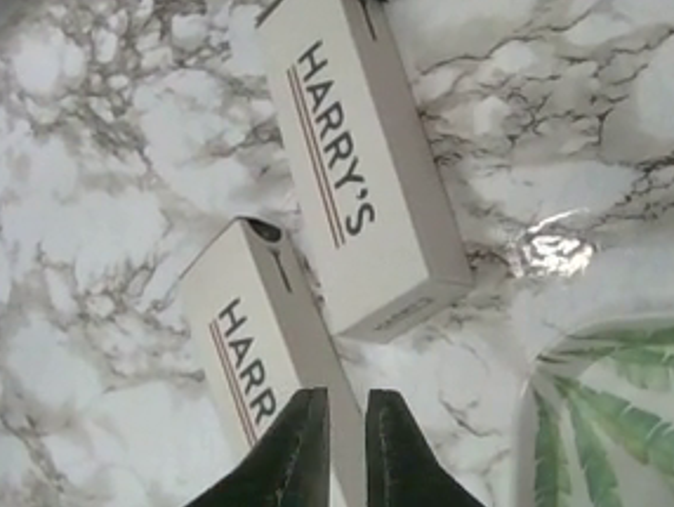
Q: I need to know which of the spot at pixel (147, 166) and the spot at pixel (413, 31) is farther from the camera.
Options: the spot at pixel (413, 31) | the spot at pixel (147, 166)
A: the spot at pixel (147, 166)
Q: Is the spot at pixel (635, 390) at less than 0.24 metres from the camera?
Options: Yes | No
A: No
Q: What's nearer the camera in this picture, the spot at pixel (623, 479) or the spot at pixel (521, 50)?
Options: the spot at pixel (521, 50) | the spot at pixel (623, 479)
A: the spot at pixel (623, 479)
